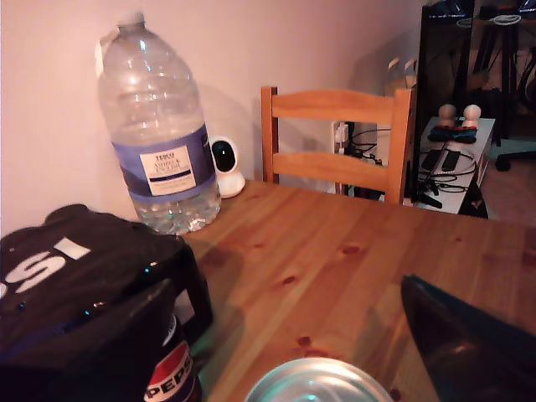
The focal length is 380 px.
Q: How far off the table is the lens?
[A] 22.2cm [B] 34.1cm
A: B
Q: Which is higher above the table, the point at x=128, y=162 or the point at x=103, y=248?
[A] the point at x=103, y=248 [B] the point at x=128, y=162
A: B
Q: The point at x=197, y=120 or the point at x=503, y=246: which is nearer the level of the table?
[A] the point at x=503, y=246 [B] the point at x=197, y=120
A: A
